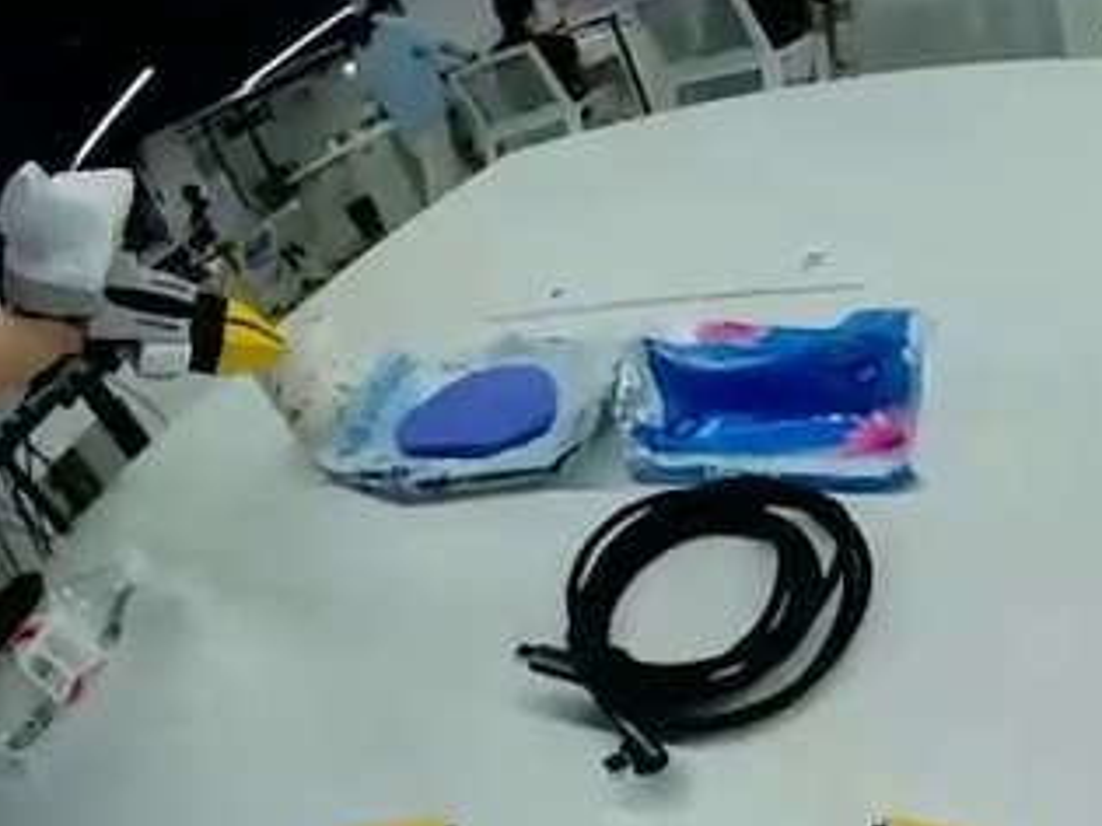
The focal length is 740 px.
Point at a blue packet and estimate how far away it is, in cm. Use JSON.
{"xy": [809, 407], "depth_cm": 31.0}
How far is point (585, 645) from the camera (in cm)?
24.2
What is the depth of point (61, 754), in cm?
33.0
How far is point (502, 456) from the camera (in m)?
0.361
